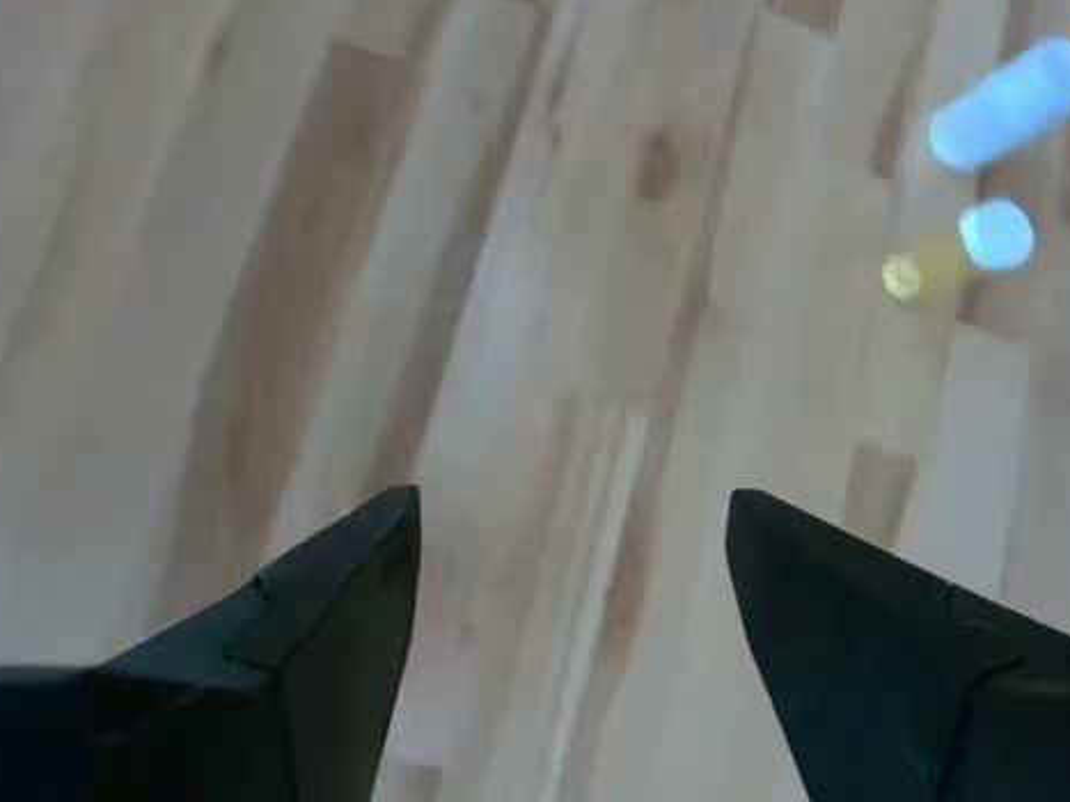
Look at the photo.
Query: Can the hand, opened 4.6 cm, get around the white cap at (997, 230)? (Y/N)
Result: Y.
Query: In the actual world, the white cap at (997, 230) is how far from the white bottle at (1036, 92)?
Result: Just about 7.6 cm.
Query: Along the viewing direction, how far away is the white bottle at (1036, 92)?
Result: I'd say 31.1 cm.
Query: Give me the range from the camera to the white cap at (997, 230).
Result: Roughly 28.6 cm from the viewpoint.
